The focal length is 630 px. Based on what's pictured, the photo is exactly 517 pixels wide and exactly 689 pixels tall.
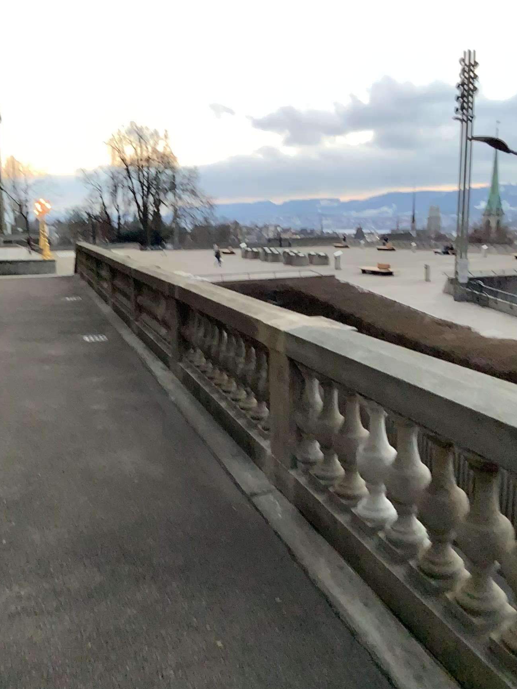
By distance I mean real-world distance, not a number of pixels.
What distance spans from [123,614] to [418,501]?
1373 mm

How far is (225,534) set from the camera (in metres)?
3.55

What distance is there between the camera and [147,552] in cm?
335

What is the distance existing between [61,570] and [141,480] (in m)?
1.13

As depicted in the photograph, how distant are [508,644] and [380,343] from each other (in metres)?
1.45

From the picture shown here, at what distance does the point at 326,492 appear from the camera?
3.54 m

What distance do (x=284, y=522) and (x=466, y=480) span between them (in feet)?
4.76

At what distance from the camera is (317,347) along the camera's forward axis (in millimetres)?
3355

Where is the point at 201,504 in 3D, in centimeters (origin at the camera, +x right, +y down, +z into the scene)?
(-35, 98, 391)

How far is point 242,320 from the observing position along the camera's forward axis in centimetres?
450

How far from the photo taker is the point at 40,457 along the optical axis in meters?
4.68

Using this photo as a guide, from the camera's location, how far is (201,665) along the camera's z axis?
249 cm

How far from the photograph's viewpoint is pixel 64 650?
2566 mm

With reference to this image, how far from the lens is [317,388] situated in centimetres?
369

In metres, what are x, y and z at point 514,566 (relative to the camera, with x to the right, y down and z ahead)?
(0.87, 0.76, 2.18)

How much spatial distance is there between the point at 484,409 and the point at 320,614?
128cm

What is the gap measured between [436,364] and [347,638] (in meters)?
1.21

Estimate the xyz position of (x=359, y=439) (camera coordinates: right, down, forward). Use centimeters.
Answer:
(51, 48, 322)
